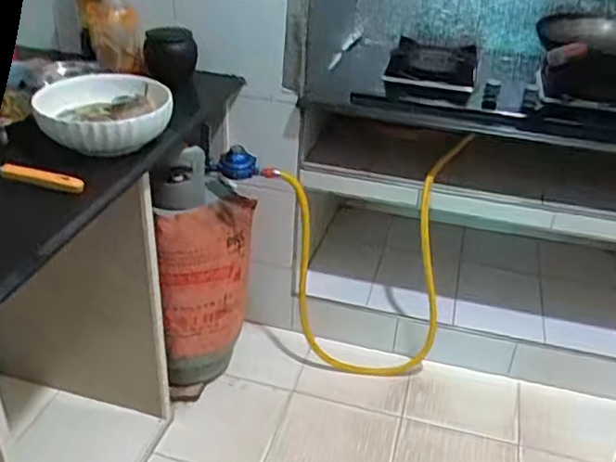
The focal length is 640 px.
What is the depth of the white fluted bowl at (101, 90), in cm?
120.5
